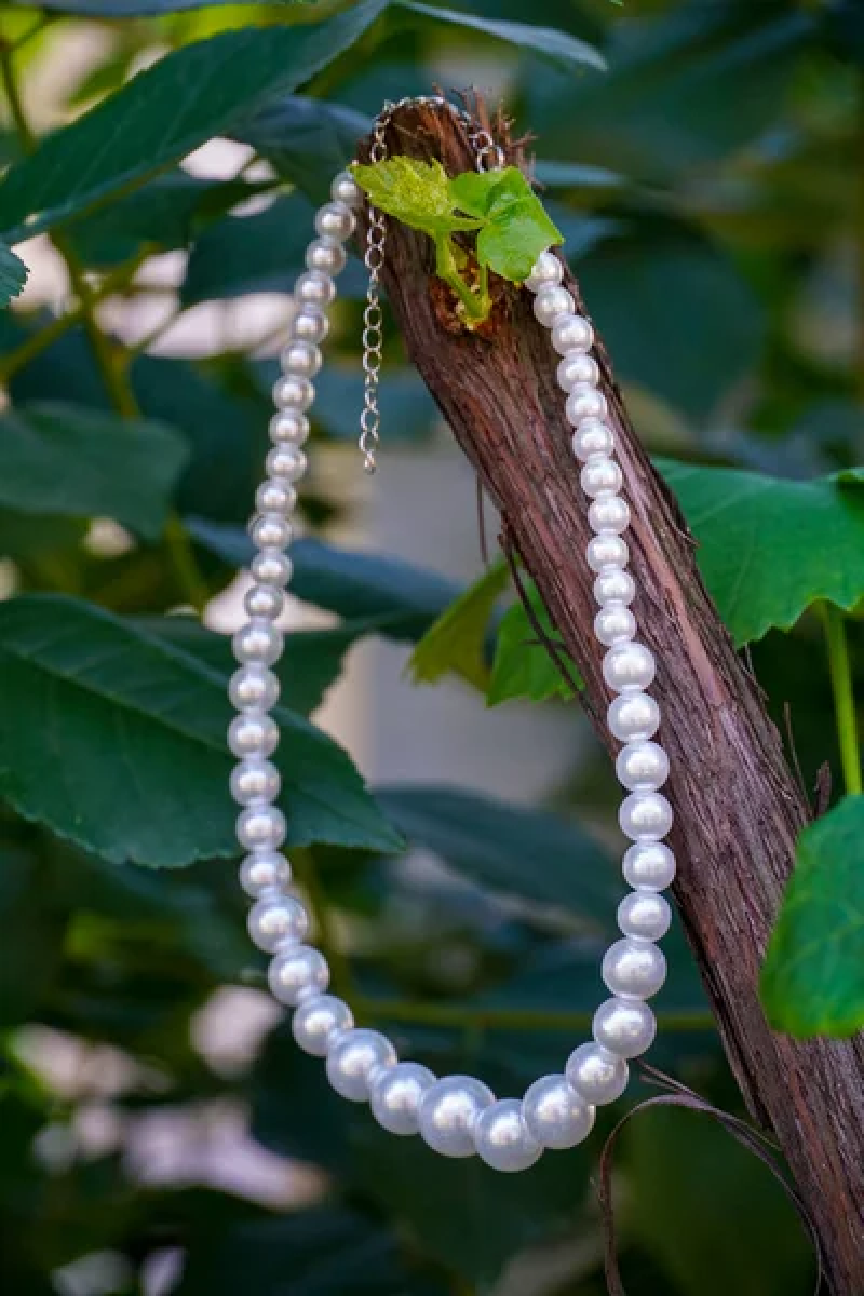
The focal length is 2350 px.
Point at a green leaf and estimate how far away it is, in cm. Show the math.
Position in the image: (461, 633)
Edges: (430, 683), (504, 562)
Size in the image = √((504 - 430)² + (683 - 562)²) = 142 px
Actual size ≈ 3.1 cm
Distance = focal length · actual size / size in the image = 2350 · 3.1 / 142 = 51.3 cm
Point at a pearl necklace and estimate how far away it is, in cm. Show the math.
Position in the image: (627, 722)
Edges: (385, 109), (497, 1163)
Size in the image = √((497 - 385)² + (1163 - 109)²) = 1060 px
Actual size ≈ 20.0 cm
Distance = focal length · actual size / size in the image = 2350 · 20.0 / 1060 = 44.3 cm
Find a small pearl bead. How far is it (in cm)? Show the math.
Position in the image: (556, 1113)
Edges: (534, 1083), (579, 1141)
Size in the image = √((579 - 534)² + (1141 - 1083)²) = 73 px
Actual size ≈ 1.4 cm
Distance = focal length · actual size / size in the image = 2350 · 1.4 / 73 = 45.1 cm
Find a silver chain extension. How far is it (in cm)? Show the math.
Position in the image: (376, 260)
Edges: (363, 467), (437, 96)
Size in the image = √((437 - 363)² + (467 - 96)²) = 378 px
Actual size ≈ 7.1 cm
Distance = focal length · actual size / size in the image = 2350 · 7.1 / 378 = 44.1 cm
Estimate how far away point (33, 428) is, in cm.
59.4
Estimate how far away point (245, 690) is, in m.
0.49
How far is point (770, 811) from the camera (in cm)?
40.2
